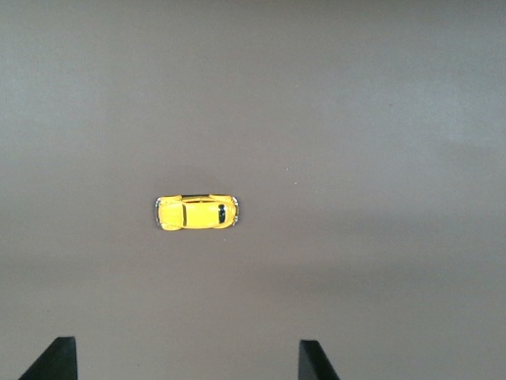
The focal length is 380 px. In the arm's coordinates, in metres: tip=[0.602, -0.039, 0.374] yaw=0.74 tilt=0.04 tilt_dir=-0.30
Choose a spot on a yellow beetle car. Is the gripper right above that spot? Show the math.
Yellow beetle car: pixel (201, 211)
Where the gripper would land: (199, 217)
Gap right in the picture ≈ 0.002 m
Gap up in the picture ≈ 0.008 m
Picture right, in the arm's axes = (cos(yaw), sin(yaw)) = (cos(0.74), sin(0.74)) = (0.738, 0.674)
Picture up, in the arm's axes = (-sin(yaw), cos(yaw)) = (-0.674, 0.738)
Move = gap right × picture right + gap up × picture up = 0.002 × (0.738, 0.674) + 0.008 × (-0.674, 0.738) = (-0.004, 0.007) m
Goal = tip + move = (0.602, -0.039) + (-0.004, 0.007) = (0.598, -0.032) m
Length of the move = √((-0.004)² + 0.007²) = 0.008 m
Lined up (within 0.02 m)? 0.008 < 0.02, so yes
